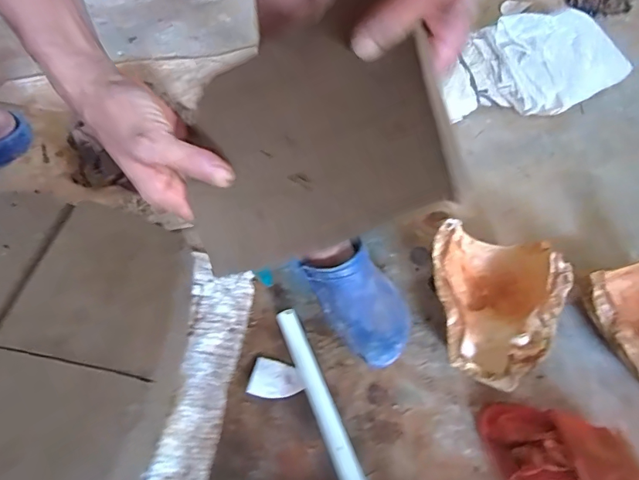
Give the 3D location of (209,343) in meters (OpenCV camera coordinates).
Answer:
(-0.162, 0.154, 0.644)

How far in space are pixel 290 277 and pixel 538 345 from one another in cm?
37.5

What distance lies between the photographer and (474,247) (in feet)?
2.32

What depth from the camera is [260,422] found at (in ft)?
1.94

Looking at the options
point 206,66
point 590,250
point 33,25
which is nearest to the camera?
point 33,25

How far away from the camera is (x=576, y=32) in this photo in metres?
0.95

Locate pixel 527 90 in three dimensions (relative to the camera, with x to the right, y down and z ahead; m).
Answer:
(0.424, -0.303, 0.905)

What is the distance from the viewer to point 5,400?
43.2cm

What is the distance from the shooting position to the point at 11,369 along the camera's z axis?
1.467ft

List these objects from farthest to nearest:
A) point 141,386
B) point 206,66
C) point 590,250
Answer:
point 206,66 > point 590,250 > point 141,386

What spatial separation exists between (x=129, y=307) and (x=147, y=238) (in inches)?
3.48

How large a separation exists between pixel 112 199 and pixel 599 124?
976 millimetres

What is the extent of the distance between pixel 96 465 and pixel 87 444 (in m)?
0.02

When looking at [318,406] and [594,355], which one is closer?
[318,406]

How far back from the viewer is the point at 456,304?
0.63 m

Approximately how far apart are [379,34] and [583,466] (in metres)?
0.49

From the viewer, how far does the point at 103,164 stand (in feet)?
2.48

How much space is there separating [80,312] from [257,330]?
24.8 cm

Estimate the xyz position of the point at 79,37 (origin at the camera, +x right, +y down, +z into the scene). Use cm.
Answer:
(-17.0, -14.3, 31.1)

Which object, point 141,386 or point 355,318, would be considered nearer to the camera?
point 141,386

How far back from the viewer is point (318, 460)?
576 mm

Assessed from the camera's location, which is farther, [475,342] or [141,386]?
[475,342]

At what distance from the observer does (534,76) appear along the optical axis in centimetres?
91.7
